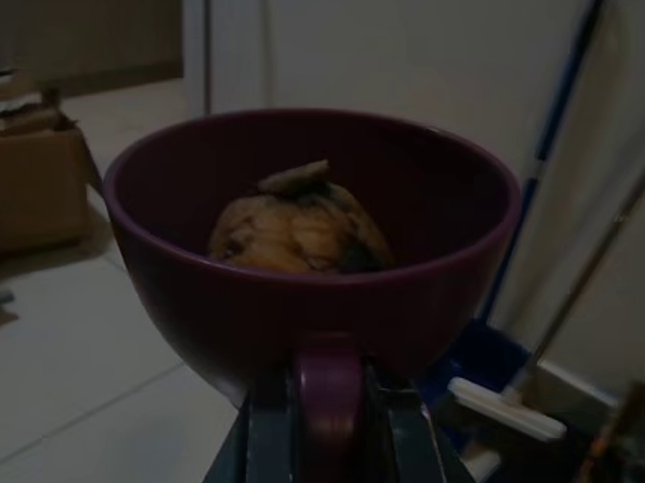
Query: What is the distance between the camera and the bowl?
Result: 5.4 in.
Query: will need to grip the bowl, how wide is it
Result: 3.3 in.
